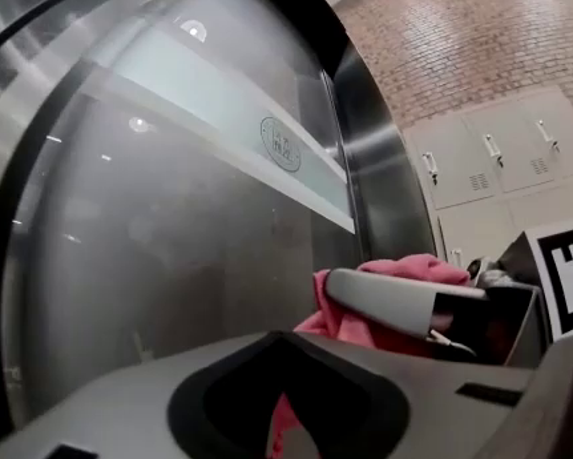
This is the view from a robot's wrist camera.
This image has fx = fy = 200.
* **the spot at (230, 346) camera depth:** 0.085 m.
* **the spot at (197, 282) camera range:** 0.203 m.
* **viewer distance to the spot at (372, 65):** 1.469 m.
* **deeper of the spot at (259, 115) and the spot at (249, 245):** The spot at (259, 115).
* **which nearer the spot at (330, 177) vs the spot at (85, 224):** The spot at (85, 224).
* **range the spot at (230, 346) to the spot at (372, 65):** 2.217 m.
